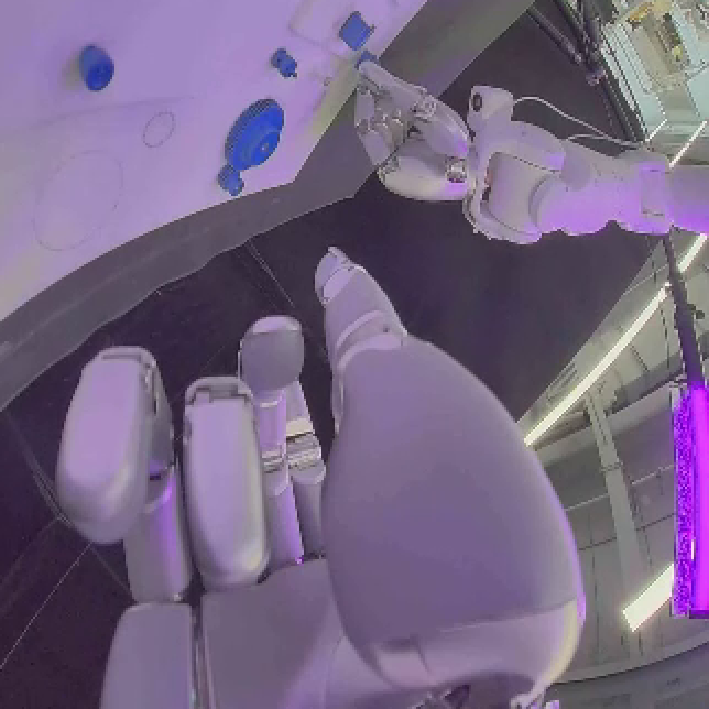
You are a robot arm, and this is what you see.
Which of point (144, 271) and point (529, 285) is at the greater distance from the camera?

Point (529, 285).

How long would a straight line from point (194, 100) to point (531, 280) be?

1.210 m.

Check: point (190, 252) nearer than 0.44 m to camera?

Yes.

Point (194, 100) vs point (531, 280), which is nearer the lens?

Point (194, 100).

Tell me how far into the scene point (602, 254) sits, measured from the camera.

1.045 m.

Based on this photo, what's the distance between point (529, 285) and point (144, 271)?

1.220 m.

